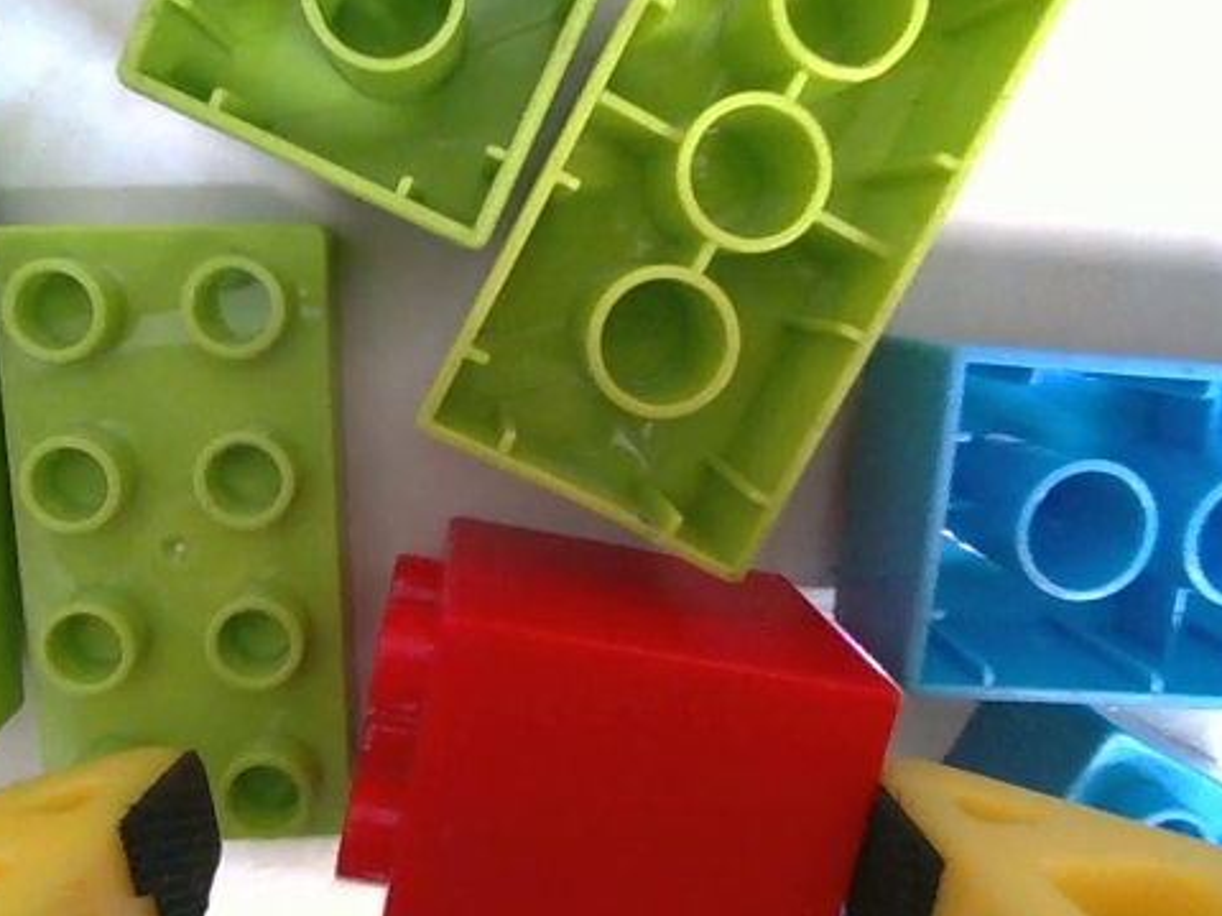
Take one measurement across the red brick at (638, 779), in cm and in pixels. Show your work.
Physical span ≈ 4.2 cm
Opposite edges: (366, 730), (866, 820)
Apparent span = √((866 - 366)² + (820 - 730)²) = 508 px
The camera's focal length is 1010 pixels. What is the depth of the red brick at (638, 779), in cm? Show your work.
Depth = focal length · physical span / apparent span = 1010 · 4.2 / 508 = 8.4 cm
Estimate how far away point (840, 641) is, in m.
0.091
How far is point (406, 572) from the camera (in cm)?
9.8
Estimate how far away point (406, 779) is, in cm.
8.3
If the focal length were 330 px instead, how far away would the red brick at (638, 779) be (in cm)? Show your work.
Depth = focal length · physical span / apparent span = 330 · 4.2 / 508 = 2.7 cm
